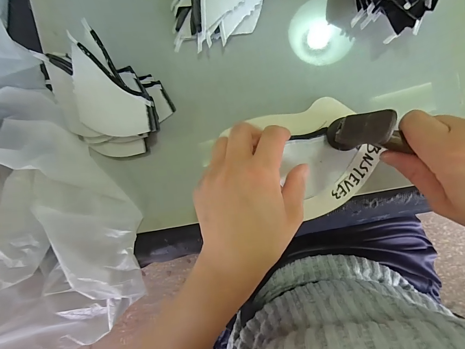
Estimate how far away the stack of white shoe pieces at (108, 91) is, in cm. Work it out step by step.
Endpoints: (36, 55), (148, 147)
Real size ≈ 14.1 cm
Size in pixels = √((148 - 36)² + (147 - 55)²) = 145 px
Focal length ≈ 250 px
Depth = focal length · real size / size in pixels = 250 · 14.1 / 145 = 24.3 cm
